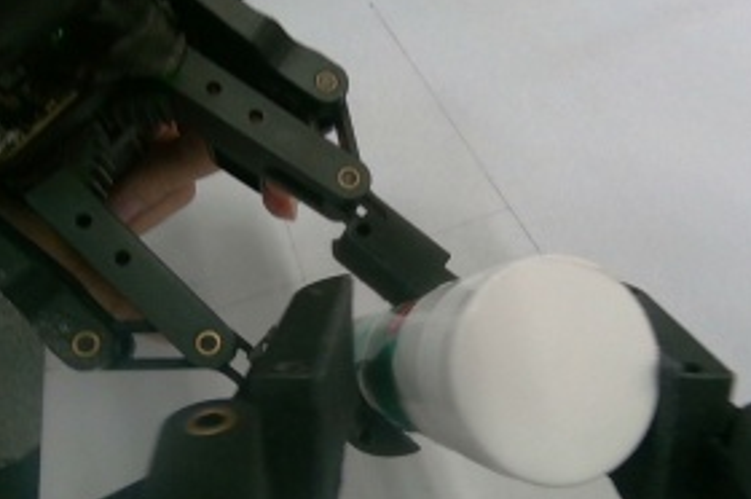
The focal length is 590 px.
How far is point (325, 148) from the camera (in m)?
0.13
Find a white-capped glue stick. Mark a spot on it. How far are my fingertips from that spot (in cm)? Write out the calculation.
Where the fingertips would meet: pixel (458, 322), depth: about 11.2 cm
White-capped glue stick: pixel (510, 366), depth: about 7.5 cm
Forward = object depth - fingertip depth = 7.5 - 11.2 = -3.7 cm
Right of the fingertips: about 0.4 cm
Down from the fingertips: about 0.3 cm
Straight-line distance = sqrt(forward^2 + right^2 + down^2) = sqrt((-3.7)^2 + 0.4^2 + 0.3^2) = 3.7 cm
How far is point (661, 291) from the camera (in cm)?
21.9
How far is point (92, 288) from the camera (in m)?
0.12
